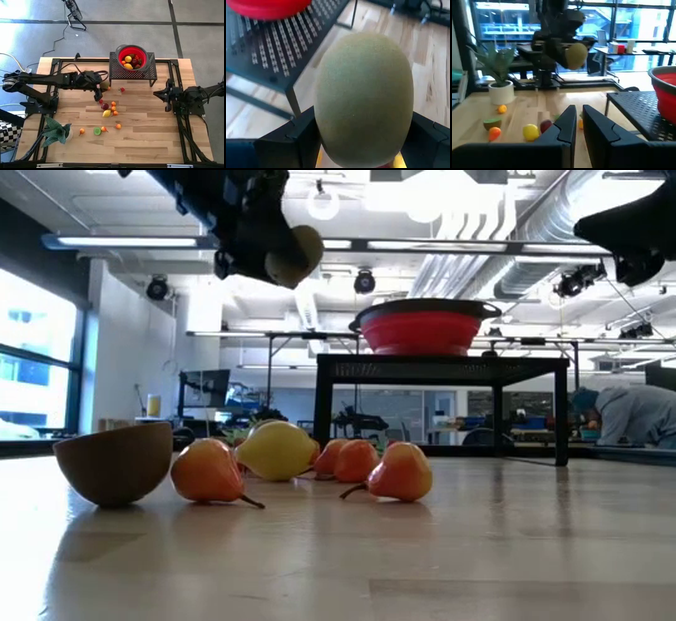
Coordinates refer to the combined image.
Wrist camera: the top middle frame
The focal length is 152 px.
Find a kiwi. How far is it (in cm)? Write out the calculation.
Location: (363, 97)
Endpoints: (314, 99), (413, 99)
Size in pixels = 413 − 314 = 99 px
Actual size ≈ 4.5 cm
Distance from the camera = focal length × actual size ÷ size in pixels = 152 × 4.5 ÷ 99 = 6.9 cm
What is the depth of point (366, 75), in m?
0.065
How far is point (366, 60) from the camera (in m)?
0.064
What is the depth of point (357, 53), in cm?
6.6
